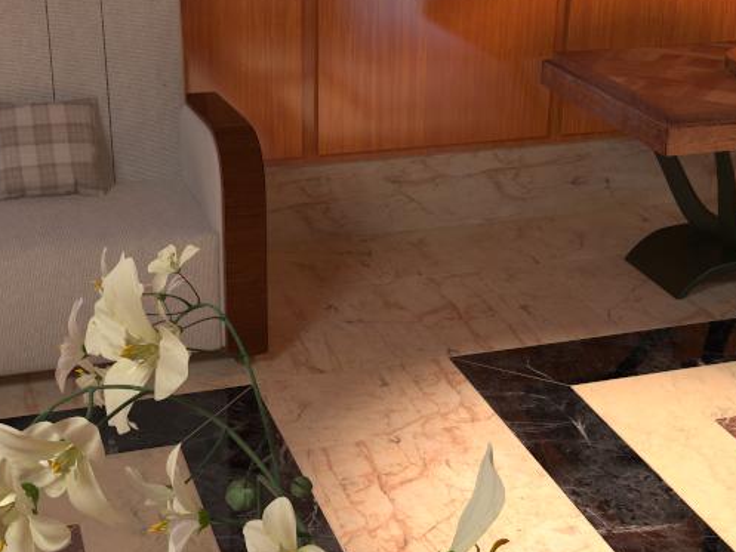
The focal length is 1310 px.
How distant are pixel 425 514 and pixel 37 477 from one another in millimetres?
1821

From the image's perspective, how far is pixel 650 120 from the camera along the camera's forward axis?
328 centimetres

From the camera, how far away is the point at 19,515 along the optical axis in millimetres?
921

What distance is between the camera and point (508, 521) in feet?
8.70

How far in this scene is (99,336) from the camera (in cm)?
104

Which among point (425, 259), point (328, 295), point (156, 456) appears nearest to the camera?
point (156, 456)

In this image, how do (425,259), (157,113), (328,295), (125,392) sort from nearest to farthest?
(125,392) < (157,113) < (328,295) < (425,259)

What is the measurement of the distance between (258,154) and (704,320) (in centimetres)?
133

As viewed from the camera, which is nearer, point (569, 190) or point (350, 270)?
point (350, 270)

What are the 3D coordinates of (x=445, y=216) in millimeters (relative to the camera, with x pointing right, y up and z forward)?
(245, 189, 4165)

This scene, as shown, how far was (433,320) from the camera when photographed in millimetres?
3525

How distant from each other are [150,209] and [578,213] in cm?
167

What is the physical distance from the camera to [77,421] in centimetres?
85

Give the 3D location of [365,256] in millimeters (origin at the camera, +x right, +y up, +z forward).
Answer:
(-9, 58, 3932)

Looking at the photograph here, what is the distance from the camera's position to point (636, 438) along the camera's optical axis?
9.72 feet

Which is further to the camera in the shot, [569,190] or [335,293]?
[569,190]

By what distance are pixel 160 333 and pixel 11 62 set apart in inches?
94.5

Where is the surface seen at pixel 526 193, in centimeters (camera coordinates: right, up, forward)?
(51, 27, 423)

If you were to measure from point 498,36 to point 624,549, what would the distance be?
6.10 ft

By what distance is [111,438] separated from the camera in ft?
9.60

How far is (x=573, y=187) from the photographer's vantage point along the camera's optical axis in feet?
14.0

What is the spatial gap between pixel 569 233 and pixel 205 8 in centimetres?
135
